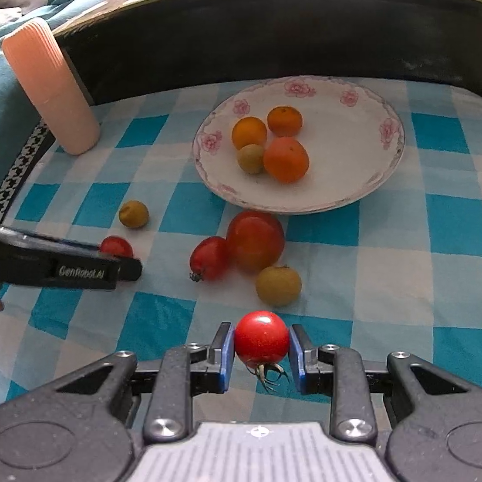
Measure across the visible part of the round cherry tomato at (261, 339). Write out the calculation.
Real span ≈ 2.3 cm
Endpoints: (257, 311), (265, 364)
Apparent span = √((265 − 257)² + (364 − 311)²) = 54 px
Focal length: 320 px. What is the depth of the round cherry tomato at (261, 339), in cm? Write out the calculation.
Distance = focal length × real span ÷ apparent span = 320 × 2.3 ÷ 54 = 13.6 cm
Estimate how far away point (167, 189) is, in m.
0.299
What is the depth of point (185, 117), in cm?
35.5
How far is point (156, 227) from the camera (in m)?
0.278
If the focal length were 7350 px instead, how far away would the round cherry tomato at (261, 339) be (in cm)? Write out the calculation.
Distance = focal length × real span ÷ apparent span = 7350 × 2.3 ÷ 54 = 313.1 cm
